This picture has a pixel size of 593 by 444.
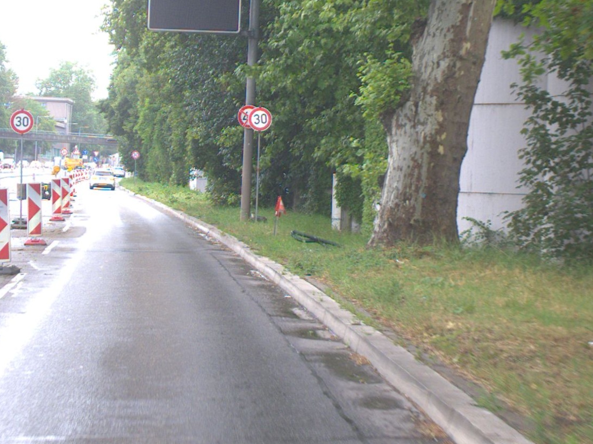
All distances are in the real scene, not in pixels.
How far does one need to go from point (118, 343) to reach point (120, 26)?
174 feet

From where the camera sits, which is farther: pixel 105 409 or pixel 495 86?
pixel 495 86

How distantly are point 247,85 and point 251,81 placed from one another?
16cm

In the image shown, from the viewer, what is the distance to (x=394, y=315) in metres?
17.4

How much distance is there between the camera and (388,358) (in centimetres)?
1437

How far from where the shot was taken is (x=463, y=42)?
88.4 ft

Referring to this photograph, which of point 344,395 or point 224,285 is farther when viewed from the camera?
point 224,285

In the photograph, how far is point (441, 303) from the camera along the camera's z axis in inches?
713

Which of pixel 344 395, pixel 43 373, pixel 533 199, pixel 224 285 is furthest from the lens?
pixel 533 199

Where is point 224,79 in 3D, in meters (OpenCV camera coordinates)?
(-2.13, -4.18, 54.36)

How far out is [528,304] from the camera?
59.4ft

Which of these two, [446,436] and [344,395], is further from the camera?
[344,395]

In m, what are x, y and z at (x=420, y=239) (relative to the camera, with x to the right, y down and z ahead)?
(1.78, 0.25, 26.58)

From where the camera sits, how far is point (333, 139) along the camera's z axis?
49.1 meters

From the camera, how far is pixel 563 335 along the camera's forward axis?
591 inches

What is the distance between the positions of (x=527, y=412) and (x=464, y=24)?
16614 mm

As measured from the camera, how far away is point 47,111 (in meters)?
45.8

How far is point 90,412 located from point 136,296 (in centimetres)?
1017

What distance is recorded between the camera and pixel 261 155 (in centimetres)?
5682

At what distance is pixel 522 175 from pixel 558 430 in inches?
863

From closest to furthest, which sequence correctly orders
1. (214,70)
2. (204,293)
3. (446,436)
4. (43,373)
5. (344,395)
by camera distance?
(446,436) < (344,395) < (43,373) < (204,293) < (214,70)

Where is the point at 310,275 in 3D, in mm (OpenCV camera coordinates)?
(175, 677, 23438)

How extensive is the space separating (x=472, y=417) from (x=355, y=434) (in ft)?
2.31
